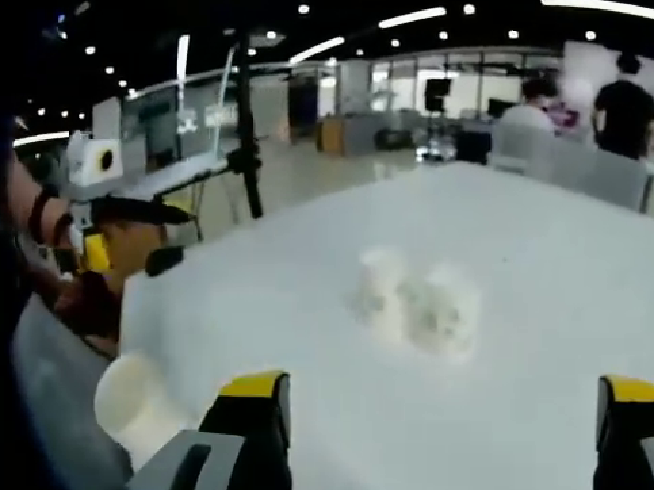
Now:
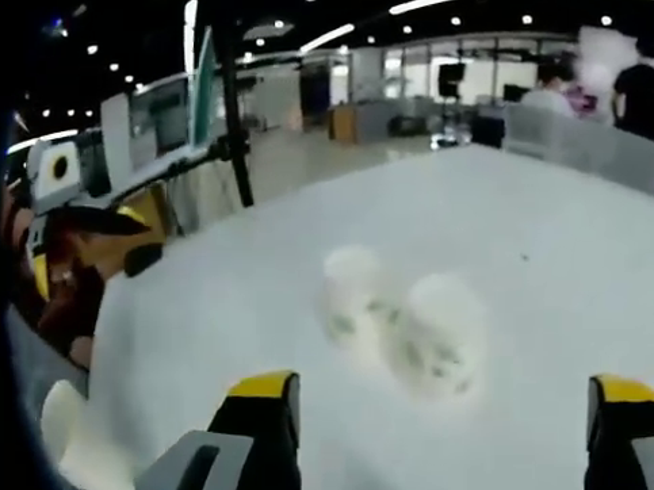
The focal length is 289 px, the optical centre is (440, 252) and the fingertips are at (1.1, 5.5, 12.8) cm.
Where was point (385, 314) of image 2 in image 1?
[407, 295]
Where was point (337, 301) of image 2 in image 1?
[374, 282]
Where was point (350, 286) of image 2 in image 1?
[384, 271]
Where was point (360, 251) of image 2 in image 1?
[380, 250]
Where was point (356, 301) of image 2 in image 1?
[388, 283]
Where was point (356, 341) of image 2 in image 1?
[383, 319]
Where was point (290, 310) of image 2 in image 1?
[320, 300]
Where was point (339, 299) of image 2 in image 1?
[375, 281]
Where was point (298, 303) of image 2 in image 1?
[326, 294]
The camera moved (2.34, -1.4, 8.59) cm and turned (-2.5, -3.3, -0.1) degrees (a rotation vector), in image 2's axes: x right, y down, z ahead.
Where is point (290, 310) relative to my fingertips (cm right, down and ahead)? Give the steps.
Same point in image 1: (320, 300)
Lens distortion: too large to triangulate
Depth ≈ 26.3 cm
Right of the camera ≈ -15.4 cm
Down from the camera ≈ 6.0 cm
Offset = (right, down, depth) - fingertips = (-15.4, 6.0, 26.3) - (1.1, 5.5, 12.8) = (-16.5, 0.5, 13.5) cm
Between the fingers? no
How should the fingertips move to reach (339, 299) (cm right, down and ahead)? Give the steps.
Same point in image 1: (375, 281)
Lens distortion: too large to triangulate
Depth ≈ 18.9 cm
Right of the camera ≈ -7.0 cm
Down from the camera ≈ 3.3 cm
Offset = (right, down, depth) - fingertips = (-7.0, 3.3, 18.9) - (1.1, 5.5, 12.8) = (-8.1, -2.2, 6.1) cm
Between the fingers? no
